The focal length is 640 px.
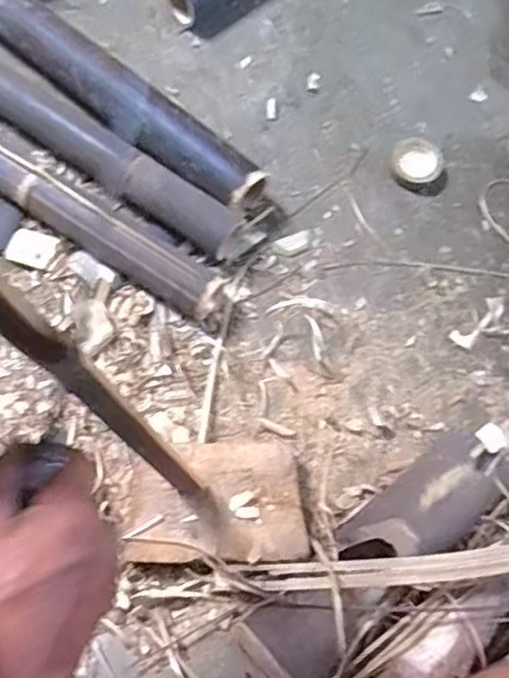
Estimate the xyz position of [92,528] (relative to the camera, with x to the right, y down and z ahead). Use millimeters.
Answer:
(-77, 90, 295)

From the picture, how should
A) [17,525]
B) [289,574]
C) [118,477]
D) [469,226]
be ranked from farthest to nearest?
[469,226], [118,477], [289,574], [17,525]

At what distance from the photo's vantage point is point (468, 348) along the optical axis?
734mm

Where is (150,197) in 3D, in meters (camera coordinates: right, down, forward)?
(-0.120, -0.161, 0.717)

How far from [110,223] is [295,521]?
0.371m

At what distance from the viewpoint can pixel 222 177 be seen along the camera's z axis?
71.0cm

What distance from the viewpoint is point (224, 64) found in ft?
2.757

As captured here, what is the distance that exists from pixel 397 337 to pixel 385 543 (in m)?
0.236

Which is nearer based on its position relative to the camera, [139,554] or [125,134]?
[139,554]

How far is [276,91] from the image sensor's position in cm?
83.0

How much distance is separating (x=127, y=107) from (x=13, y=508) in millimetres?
573

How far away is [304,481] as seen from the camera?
0.660 metres

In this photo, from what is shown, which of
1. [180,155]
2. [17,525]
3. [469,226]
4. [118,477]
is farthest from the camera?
[469,226]

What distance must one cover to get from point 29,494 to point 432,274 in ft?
1.911

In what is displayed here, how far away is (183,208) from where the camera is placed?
0.705m

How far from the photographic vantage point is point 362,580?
56.5 cm

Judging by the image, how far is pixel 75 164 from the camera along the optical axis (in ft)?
2.482

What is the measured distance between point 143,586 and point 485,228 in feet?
1.856

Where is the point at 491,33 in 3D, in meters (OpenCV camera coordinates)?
(0.316, -0.413, 0.896)

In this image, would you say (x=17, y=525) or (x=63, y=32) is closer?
(x=17, y=525)

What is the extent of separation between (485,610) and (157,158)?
0.561 metres

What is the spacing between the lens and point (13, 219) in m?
0.733

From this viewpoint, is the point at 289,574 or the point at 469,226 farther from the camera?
the point at 469,226
